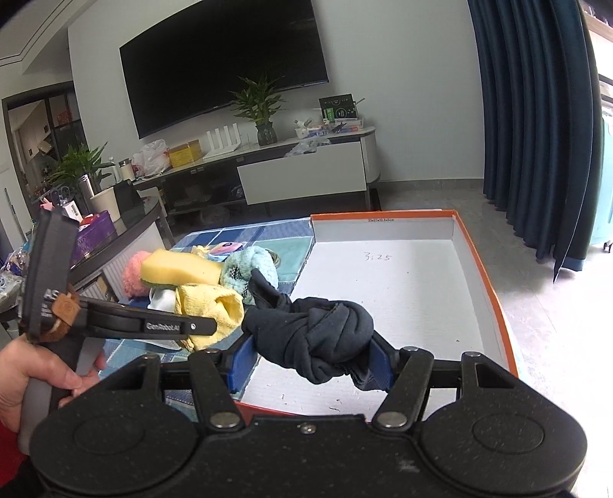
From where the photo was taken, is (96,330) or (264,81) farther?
(264,81)

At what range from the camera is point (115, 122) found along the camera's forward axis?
1642mm

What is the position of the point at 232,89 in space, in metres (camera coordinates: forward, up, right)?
(1.377, 1.033, -0.438)

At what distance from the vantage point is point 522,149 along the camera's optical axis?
88.4 centimetres

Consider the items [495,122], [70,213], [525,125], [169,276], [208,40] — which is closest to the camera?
[169,276]

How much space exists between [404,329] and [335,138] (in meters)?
1.15

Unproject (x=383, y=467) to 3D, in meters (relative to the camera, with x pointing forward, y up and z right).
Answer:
(0.043, -0.037, 0.014)

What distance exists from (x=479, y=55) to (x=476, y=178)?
30.46 inches

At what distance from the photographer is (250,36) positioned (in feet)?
3.87

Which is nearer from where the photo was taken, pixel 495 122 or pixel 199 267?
pixel 199 267

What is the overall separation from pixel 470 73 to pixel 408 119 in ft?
1.62

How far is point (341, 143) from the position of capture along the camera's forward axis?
115.0 cm

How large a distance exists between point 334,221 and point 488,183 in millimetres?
1353

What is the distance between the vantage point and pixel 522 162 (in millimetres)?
918

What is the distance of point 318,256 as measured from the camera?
0.42 metres

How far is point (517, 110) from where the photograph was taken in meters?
0.81

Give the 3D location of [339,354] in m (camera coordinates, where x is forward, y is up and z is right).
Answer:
(0.113, -0.035, 0.013)

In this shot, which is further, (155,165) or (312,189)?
(155,165)

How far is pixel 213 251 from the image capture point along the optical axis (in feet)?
1.50

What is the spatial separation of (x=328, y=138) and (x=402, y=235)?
95.2cm

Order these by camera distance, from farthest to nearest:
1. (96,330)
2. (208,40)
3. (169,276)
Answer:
(208,40) → (169,276) → (96,330)

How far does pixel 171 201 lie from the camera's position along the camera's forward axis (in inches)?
63.47

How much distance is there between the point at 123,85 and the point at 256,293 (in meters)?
2.33
